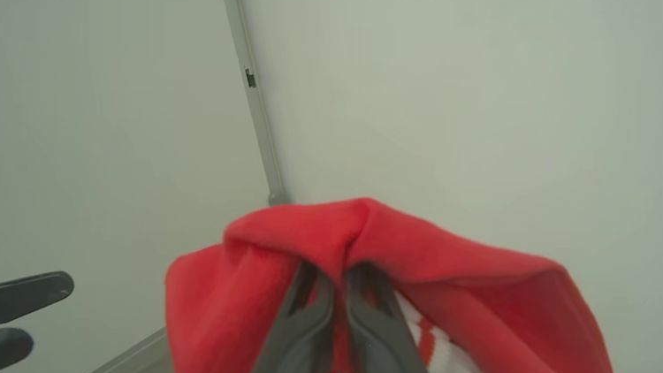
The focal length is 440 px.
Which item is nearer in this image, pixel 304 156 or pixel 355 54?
pixel 355 54

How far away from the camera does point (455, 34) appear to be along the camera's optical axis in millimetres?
596

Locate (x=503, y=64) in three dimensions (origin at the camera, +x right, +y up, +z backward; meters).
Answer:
(0.222, 0.157, -0.559)

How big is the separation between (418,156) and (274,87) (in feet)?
1.15

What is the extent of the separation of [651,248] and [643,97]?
18.2cm

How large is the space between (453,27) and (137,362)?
785 mm

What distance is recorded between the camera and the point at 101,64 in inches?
27.37

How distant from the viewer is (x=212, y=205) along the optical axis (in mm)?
854

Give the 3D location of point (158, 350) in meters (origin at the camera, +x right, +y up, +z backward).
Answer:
(-0.334, -0.317, -0.816)

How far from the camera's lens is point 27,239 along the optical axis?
0.65 m

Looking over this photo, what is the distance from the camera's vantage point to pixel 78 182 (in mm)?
689

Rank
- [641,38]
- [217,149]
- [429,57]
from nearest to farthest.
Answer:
[641,38] → [429,57] → [217,149]

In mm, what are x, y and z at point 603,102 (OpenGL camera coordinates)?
(311, 97, -480)

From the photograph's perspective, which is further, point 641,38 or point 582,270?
point 582,270

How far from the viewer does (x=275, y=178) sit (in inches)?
36.99

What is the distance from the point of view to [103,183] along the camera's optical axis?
71.6 centimetres

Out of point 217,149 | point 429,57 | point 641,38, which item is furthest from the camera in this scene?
point 217,149

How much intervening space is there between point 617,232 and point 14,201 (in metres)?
0.82

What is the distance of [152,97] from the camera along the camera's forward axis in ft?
2.47

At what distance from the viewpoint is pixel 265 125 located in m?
0.91

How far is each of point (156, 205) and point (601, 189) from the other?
0.70 m

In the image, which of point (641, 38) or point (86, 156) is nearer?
point (641, 38)

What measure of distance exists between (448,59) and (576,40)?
174 millimetres
